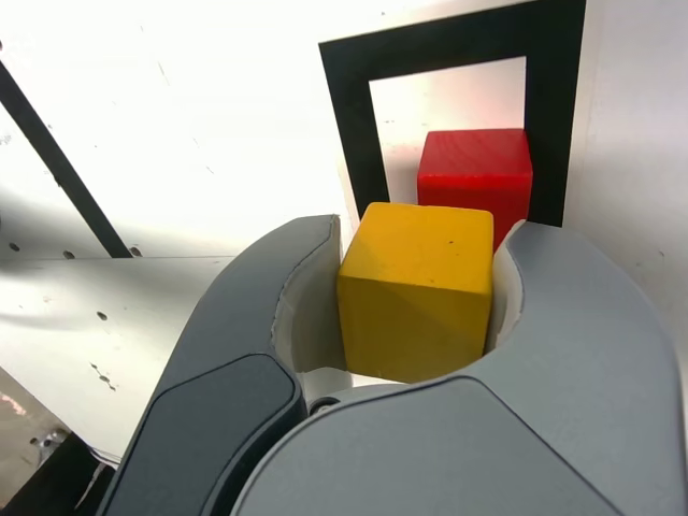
**Question:** Taking depth into account, what's the distance between pixel (253,410) and the yellow cube at (415,291), in centimetres? Tell me briefly.
**Answer:** I get 5.1 cm.

**Question:** Check whether the distance from the camera to the yellow cube at (415,291) exceeds 20 cm. Answer yes or no.
**Answer:** no

**Question:** checking depth order, pixel (598,42) or pixel (29,378) nearer the camera? Tell me briefly.
**Answer:** Pixel (598,42) is nearer.

**Question:** Pixel (273,375) further away than pixel (491,20)? Answer yes or no.
**Answer:** no

**Question:** checking depth order, pixel (253,410) or pixel (113,425) nearer the camera? Tell me briefly.
**Answer:** Pixel (253,410), I think.

**Question:** Is pixel (527,34) at less than 29 cm from the camera? Answer yes or no.
**Answer:** yes

